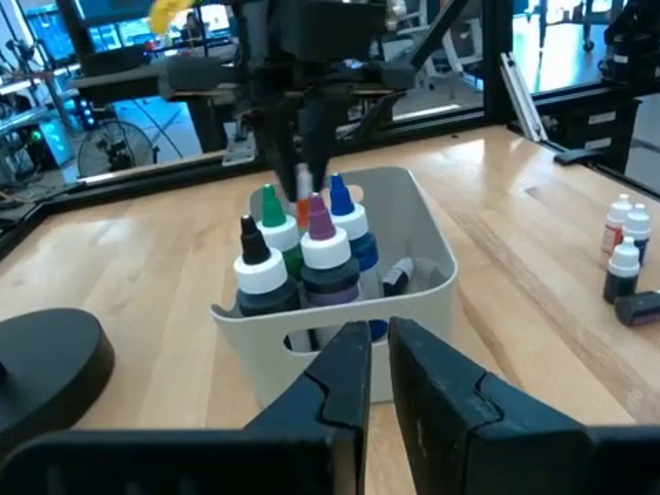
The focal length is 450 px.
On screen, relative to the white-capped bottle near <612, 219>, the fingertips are lower.
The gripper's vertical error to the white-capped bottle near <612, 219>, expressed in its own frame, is 40 mm down.
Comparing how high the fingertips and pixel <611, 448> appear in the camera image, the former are higher.
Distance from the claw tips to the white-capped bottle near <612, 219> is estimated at 323 mm.
